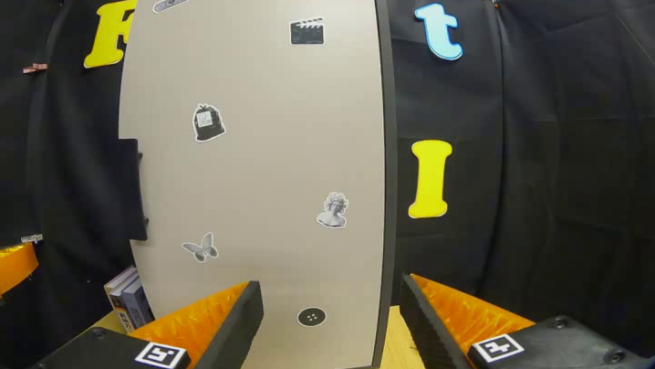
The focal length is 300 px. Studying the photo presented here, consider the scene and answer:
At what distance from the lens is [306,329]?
415 millimetres

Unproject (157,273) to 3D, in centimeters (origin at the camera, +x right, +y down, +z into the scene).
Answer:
(-25.4, 16.2, 37.2)

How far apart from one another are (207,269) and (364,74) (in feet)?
1.244

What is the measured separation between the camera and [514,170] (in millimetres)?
1020

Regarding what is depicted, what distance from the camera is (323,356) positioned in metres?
0.430

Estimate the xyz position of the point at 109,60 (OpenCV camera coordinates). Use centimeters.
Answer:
(-83.0, -49.6, 77.7)

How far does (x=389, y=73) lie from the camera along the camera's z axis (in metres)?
0.366

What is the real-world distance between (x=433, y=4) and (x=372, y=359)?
135.6 cm

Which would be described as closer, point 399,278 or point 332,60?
point 332,60

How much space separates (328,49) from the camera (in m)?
0.352

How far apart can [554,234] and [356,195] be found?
0.912 metres

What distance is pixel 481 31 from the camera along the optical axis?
0.987m

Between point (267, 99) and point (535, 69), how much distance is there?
1073mm

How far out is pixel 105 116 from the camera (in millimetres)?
804

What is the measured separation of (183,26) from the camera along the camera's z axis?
0.321m

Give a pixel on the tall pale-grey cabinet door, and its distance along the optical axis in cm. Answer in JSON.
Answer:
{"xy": [262, 161], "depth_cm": 36.6}

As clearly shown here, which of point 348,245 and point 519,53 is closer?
point 348,245
